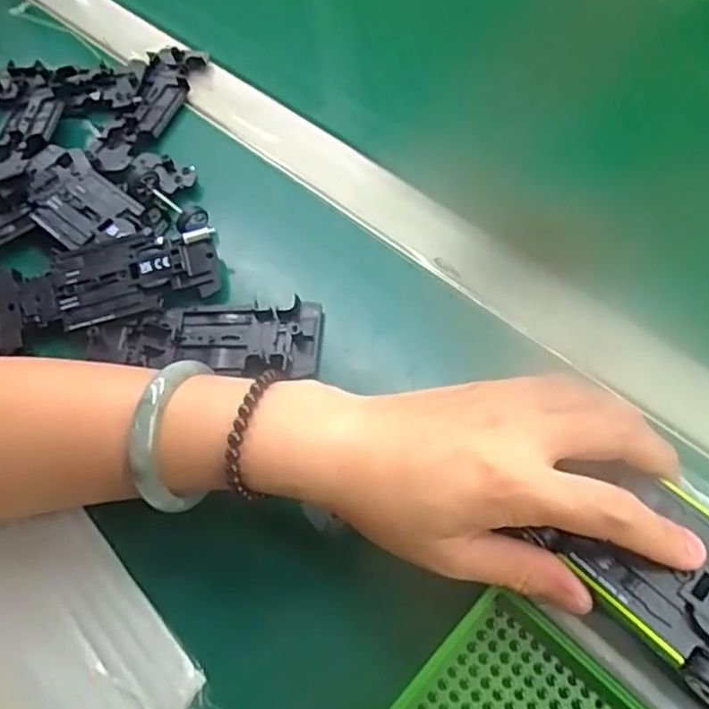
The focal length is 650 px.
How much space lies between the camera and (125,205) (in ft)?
1.308

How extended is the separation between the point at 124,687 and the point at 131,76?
1.258 ft

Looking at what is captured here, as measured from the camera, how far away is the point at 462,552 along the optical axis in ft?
0.804

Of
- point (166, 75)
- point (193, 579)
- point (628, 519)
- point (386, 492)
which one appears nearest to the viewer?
point (628, 519)

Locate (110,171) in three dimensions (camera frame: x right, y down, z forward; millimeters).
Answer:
(-157, -119, 425)

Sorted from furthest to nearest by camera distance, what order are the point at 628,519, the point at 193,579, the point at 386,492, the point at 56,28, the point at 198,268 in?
1. the point at 56,28
2. the point at 198,268
3. the point at 193,579
4. the point at 386,492
5. the point at 628,519

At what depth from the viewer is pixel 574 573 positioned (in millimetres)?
243

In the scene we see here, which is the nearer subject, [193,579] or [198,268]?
[193,579]

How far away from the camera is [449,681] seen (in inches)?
10.40

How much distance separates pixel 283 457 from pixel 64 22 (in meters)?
0.461

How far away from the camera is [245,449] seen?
25.9 centimetres

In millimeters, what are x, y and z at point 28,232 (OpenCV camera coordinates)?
(-200, -76, 410)

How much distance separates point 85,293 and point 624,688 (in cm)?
32.2

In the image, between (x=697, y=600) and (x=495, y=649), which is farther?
(x=495, y=649)

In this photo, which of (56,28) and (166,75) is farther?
(56,28)

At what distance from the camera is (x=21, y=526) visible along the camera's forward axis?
0.325m

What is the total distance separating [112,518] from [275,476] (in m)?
0.112

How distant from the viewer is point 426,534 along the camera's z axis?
0.797 ft

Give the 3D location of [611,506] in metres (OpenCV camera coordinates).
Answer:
(0.088, 0.051, 0.220)

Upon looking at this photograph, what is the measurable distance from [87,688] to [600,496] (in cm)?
22.8

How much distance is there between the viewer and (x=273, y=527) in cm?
31.2

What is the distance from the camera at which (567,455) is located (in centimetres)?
24.3

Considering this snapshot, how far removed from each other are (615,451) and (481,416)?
5.2cm
